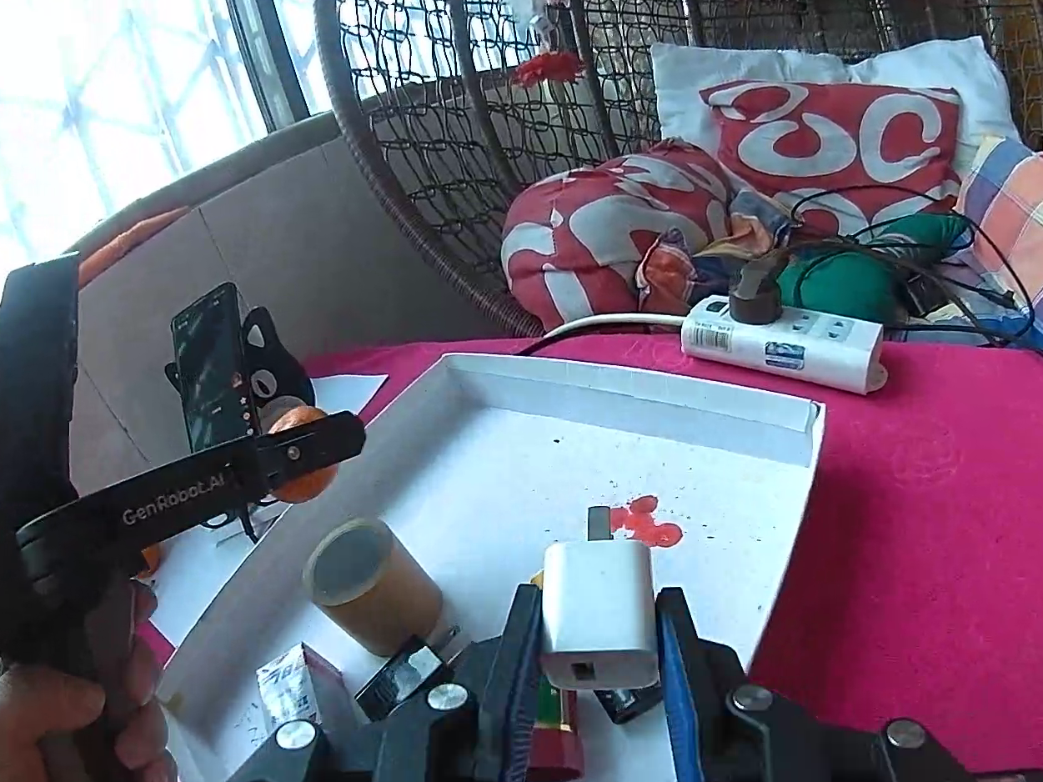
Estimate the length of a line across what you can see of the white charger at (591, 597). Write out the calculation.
Physical size ~ 2.5 cm
Edges: (542, 599), (653, 596)
Size in the image = sqrt((653 - 542)**2 + (599 - 596)**2) = 111 px
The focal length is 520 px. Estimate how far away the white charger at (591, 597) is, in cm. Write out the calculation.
Distance from the camera = focal length * physical size / size in the image = 520 * 2.5 / 111 = 11.7 cm
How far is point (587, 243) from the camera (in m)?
0.395
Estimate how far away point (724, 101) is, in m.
0.573
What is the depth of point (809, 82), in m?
0.550
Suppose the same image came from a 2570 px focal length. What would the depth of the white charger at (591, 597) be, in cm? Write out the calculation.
Distance from the camera = focal length * physical size / size in the image = 2570 * 2.5 / 111 = 57.9 cm
